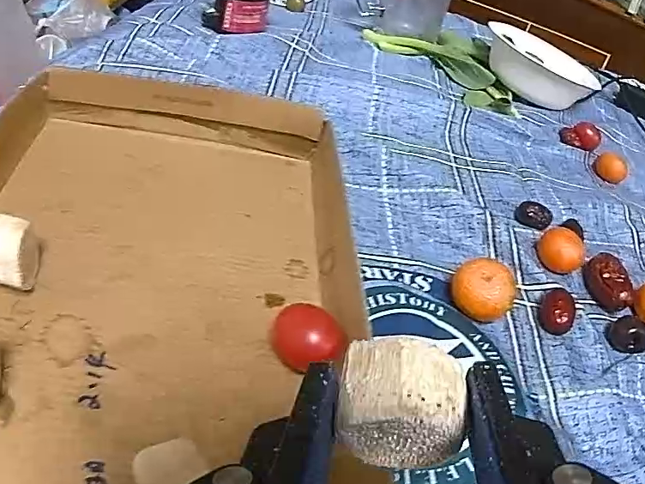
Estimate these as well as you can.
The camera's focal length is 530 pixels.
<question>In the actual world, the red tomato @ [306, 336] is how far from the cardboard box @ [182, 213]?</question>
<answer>~11.6 centimeters</answer>
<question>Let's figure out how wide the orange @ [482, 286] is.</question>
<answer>~3.6 centimeters</answer>
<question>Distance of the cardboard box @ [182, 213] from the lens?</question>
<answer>~27.9 centimeters</answer>
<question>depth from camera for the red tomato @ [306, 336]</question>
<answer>~22.1 centimeters</answer>
